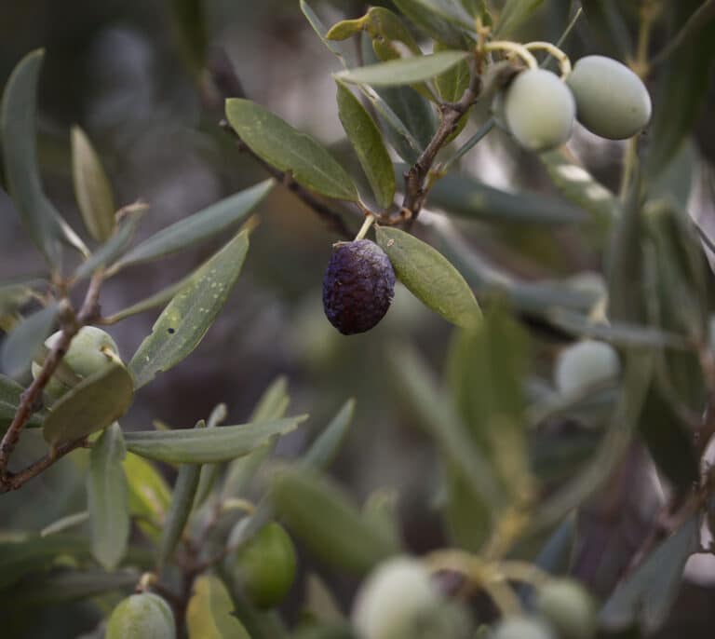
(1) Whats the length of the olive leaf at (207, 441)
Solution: 0.041 m
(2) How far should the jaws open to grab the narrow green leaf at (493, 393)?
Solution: 0.013 m
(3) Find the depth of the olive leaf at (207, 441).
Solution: 0.347 m
